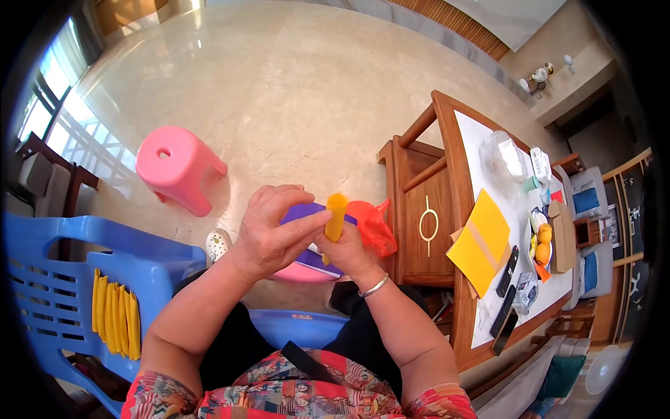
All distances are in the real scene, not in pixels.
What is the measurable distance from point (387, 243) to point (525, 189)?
0.537 m

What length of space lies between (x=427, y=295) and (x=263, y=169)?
2.979 feet

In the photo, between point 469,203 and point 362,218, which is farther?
point 362,218

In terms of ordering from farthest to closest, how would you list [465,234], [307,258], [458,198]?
1. [307,258]
2. [458,198]
3. [465,234]

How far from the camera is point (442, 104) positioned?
562 mm

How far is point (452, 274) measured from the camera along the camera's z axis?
1.633ft

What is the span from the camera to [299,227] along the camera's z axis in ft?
0.841

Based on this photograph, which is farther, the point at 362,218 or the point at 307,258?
the point at 362,218

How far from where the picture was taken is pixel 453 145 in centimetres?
52.5

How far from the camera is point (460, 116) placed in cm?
57.3

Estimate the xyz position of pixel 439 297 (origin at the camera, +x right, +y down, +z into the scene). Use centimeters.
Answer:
(43.6, 34.0, 74.8)

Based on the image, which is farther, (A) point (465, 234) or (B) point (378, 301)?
(A) point (465, 234)

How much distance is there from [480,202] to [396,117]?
2.970 feet

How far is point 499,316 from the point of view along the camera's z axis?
16.87 inches

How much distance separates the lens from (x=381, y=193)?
1018 millimetres

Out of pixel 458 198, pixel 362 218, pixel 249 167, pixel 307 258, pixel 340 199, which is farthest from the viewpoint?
pixel 249 167

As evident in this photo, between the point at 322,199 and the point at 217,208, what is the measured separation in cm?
49.8

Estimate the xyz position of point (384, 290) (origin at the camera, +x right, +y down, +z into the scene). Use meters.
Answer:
(0.093, 0.137, 0.359)

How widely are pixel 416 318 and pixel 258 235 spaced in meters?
0.296

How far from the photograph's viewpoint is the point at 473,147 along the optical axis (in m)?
0.558

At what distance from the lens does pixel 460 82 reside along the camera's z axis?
1.397 metres

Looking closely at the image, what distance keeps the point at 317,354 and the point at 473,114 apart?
2.877 ft

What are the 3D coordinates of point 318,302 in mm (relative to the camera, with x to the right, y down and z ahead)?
(-60, 370, 845)
